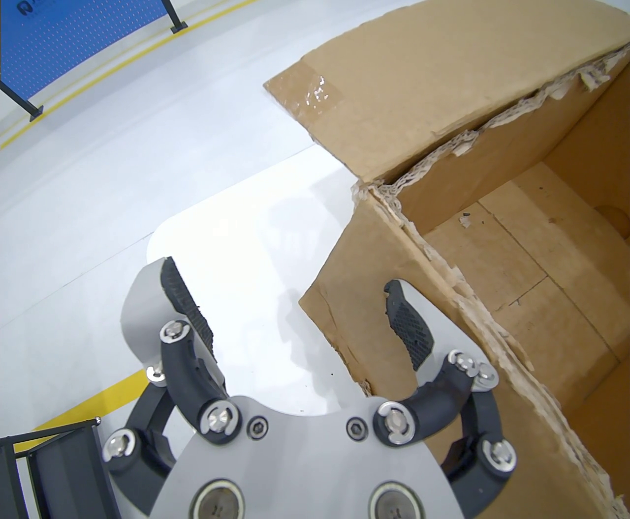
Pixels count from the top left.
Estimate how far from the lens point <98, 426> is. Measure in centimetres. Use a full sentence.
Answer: Along the camera's viewing axis, point <98, 426> is 85.6 centimetres out.
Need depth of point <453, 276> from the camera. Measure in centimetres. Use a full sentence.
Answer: Point <453, 276> appears at a camera distance of 10.2 centimetres.
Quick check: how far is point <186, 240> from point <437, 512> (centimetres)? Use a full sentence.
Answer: Between point <186, 240> and point <437, 512>, the distance is 33.3 centimetres.
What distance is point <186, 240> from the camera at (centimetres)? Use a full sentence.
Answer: The depth of point <186, 240> is 30.9 centimetres.
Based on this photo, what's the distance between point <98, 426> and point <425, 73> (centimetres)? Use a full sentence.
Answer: Between point <98, 426> and point <425, 73>, the distance is 137.1 centimetres.
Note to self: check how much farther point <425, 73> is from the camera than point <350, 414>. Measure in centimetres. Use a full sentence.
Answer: The depth gap between point <350, 414> and the farther point <425, 73> is 7.5 centimetres.
